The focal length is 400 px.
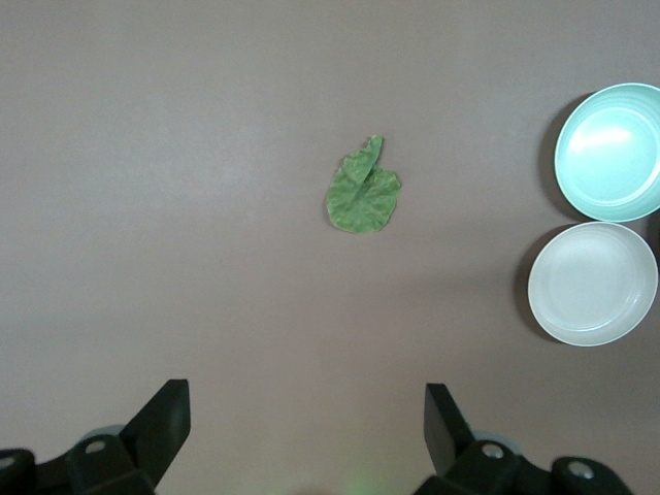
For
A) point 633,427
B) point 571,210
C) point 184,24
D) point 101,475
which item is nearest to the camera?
point 101,475

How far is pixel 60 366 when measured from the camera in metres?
0.665

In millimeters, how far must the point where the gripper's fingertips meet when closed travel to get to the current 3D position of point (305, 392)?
534

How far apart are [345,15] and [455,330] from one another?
508 mm

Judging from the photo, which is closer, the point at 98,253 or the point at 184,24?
the point at 184,24

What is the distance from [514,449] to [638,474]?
0.720ft

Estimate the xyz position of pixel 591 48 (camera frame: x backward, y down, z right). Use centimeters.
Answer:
(-57.8, -29.6, 37.7)

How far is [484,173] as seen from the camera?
0.609 m

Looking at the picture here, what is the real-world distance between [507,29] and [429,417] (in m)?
0.617

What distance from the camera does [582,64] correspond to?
58.2cm

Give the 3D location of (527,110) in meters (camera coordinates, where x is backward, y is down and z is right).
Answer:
(-0.593, -0.211, 0.290)

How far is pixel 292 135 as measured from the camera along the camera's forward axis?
0.603 m

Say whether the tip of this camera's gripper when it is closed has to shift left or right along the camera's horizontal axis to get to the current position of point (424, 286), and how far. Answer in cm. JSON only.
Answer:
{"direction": "right", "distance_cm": 15.6}

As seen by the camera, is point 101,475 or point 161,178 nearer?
point 101,475

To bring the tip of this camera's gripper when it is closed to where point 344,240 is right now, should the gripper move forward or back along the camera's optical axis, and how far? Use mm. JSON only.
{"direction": "forward", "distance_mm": 463}

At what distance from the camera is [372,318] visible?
647 millimetres

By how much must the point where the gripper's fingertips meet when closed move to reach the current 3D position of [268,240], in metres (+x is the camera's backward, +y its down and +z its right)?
(-0.464, -0.080, -0.091)

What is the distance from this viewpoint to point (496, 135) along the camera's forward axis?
599 mm

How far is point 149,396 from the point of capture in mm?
672

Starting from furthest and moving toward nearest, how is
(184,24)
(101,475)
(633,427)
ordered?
(633,427) → (184,24) → (101,475)

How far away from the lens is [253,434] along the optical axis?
2.235ft

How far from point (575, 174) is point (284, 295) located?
1.588 feet

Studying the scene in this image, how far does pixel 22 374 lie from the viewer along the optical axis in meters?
0.668

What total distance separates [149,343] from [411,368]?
43.7 cm

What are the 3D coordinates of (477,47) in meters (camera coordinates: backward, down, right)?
(-0.580, -0.298, 0.212)

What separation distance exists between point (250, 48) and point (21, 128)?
371mm
